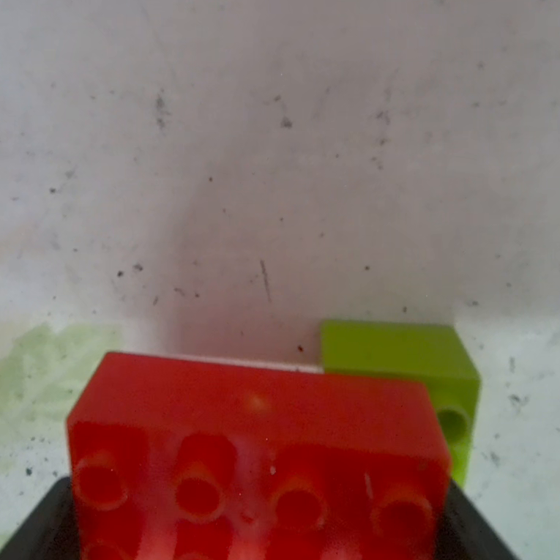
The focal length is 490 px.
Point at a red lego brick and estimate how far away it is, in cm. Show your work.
Position in the image: (274, 477)
Endpoints: (72, 467), (442, 504)
Span in pixels = sqrt((442 - 72)^2 + (504 - 467)^2) = 372 px
Physical span: about 6.0 cm
Depth = focal length * physical span / span in pixels = 490 * 6.0 / 372 = 7.9 cm
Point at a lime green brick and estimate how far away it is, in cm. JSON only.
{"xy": [420, 352], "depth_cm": 10.8}
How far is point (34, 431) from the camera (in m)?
0.14
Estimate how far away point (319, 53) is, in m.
0.10
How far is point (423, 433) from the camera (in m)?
0.08
